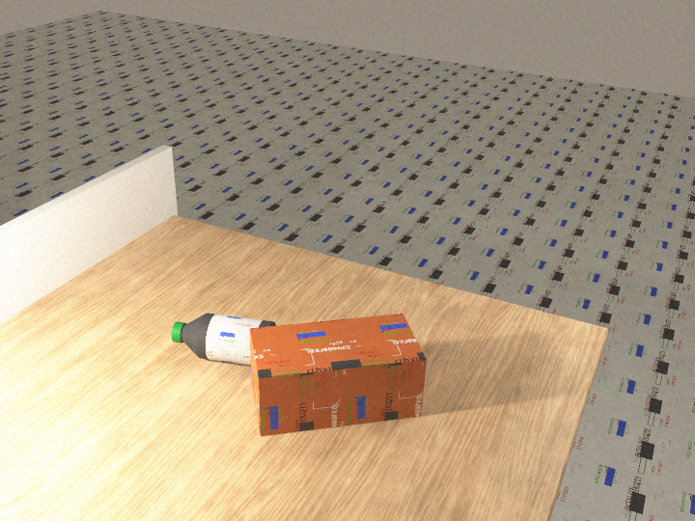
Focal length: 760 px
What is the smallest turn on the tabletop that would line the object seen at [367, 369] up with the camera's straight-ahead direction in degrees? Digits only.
77

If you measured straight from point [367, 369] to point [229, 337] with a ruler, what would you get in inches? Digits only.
9

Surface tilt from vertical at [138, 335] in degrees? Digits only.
90

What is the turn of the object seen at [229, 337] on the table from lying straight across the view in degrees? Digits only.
10

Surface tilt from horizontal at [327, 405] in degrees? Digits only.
90

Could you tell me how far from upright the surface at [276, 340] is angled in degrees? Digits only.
90

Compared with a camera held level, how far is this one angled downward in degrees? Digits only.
29

